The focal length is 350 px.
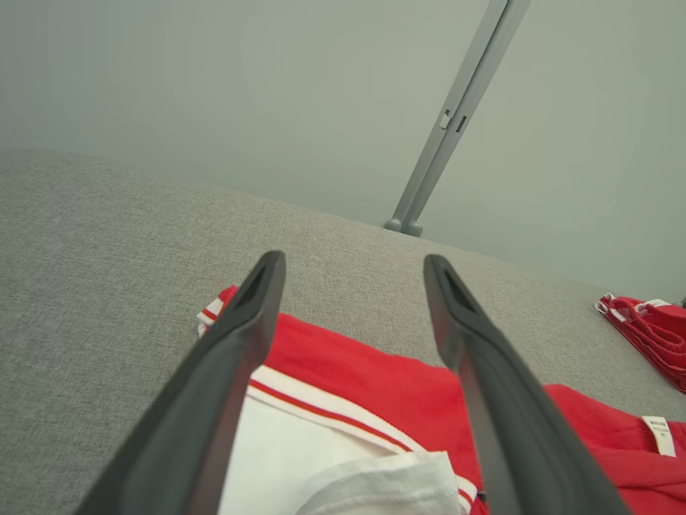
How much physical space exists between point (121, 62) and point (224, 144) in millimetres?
199

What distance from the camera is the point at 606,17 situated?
22.40 inches

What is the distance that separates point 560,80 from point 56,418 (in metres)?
0.810

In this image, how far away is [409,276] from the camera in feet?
1.169

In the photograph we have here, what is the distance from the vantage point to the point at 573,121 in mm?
671

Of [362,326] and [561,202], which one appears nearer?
[362,326]

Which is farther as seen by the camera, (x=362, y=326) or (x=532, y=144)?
(x=532, y=144)

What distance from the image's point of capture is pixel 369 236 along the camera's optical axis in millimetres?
403

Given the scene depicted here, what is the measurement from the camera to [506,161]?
712 mm

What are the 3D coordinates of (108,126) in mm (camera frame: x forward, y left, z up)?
(611, 415, 230)

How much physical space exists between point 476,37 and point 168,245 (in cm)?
59.4

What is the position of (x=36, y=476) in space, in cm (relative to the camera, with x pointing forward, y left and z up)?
(14.2, 12.8, -9.1)

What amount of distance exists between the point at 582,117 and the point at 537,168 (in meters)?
0.121

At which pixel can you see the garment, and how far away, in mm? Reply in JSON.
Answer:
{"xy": [372, 371], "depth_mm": 229}

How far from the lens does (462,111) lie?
2.130 feet

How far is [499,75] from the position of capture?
0.617 metres

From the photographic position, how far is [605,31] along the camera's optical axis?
581 millimetres

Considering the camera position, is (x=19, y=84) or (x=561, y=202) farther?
(x=561, y=202)
